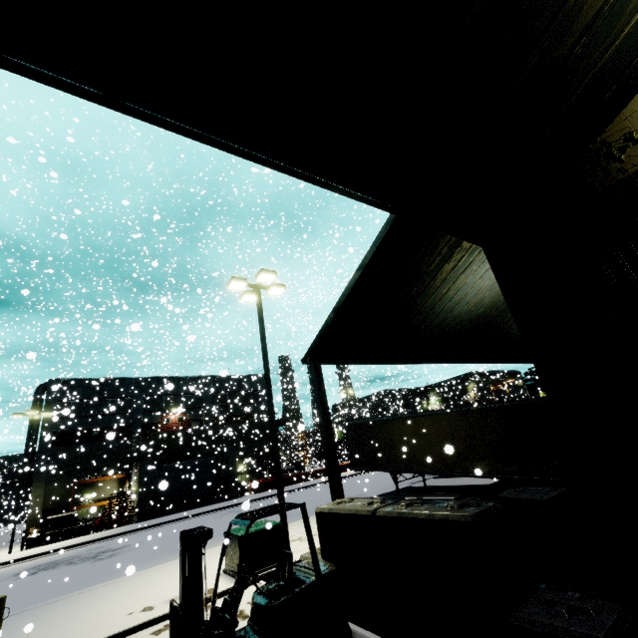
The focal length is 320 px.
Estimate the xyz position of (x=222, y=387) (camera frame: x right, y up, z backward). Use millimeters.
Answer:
(-13288, -9432, -44062)

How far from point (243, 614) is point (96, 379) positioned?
1497 inches

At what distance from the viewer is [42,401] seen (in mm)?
37281

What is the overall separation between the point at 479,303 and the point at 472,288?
115 cm

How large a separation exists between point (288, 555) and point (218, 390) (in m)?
40.9

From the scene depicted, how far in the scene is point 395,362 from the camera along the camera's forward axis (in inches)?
451

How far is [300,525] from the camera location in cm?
1407

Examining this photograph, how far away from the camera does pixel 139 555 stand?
15.5 metres

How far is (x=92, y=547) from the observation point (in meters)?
20.5

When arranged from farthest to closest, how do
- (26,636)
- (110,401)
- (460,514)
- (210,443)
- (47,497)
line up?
1. (210,443)
2. (110,401)
3. (47,497)
4. (26,636)
5. (460,514)

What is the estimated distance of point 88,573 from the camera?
1388 cm

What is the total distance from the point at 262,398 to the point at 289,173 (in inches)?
1806

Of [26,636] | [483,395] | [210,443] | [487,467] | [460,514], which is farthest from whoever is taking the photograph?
[483,395]

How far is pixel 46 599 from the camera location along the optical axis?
11.3 meters

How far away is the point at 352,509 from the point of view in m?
6.07

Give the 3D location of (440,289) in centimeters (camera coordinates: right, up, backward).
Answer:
(354, 86, -932)

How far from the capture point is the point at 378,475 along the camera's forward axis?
3195cm

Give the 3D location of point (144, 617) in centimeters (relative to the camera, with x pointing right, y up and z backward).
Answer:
(-408, -696, -744)

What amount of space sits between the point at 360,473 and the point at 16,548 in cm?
3034

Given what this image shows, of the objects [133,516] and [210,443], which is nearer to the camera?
[133,516]

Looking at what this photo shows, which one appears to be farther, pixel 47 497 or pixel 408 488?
pixel 47 497

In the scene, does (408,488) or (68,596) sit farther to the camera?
(408,488)

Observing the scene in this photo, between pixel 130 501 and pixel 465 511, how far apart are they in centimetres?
3421
